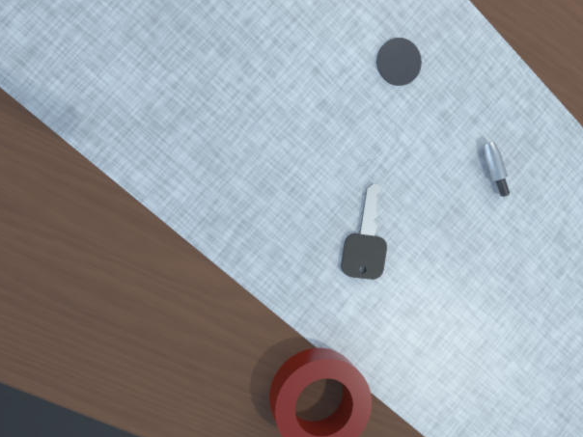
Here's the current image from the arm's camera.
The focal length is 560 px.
How much distance separates the camera from the surface at x=85, y=258?
Answer: About 282 mm.
Taking 200 mm as the threshold, is the plug located at x=496, y=167 beyond it from the camera?
Answer: Yes.
Distance of the coin located at x=399, y=61 from the lens?
Answer: About 305 mm.
Estimate the camera's range to the surface at x=178, y=208.
Answer: About 289 mm.
How far into the scene is the key located at x=365, y=243, counting from the camera?
Answer: About 308 mm.
For this image, determine the depth of the surface at x=573, y=127.
Answer: About 333 mm.
In this picture, how far from the camera is the surface at x=371, y=170?
Answer: About 309 mm.
